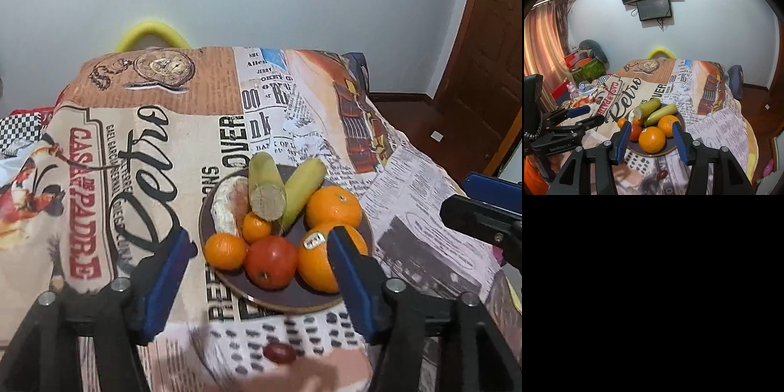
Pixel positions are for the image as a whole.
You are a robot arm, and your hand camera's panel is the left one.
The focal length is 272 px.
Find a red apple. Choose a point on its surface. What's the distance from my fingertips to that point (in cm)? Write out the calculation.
Where the fingertips would meet: at (259, 232), depth: about 13.1 cm
Red apple: at (271, 261), depth: about 21.8 cm
Ahead = object depth - fingertip depth = 21.8 - 13.1 = 8.7 cm
Right of the fingertips: about 1.1 cm
Down from the fingertips: about 4.9 cm
Distance = sqrt(ahead^2 + right^2 + down^2) = sqrt(8.7^2 + 1.1^2 + 4.9^2) = 10.0 cm
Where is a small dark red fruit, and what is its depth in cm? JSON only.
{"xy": [279, 353], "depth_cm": 18.2}
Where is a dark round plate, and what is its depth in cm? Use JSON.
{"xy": [298, 305], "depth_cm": 21.7}
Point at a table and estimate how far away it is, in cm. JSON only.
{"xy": [153, 151], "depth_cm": 35.6}
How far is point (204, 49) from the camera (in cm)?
60.8
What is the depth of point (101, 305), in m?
0.060
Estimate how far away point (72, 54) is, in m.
1.003
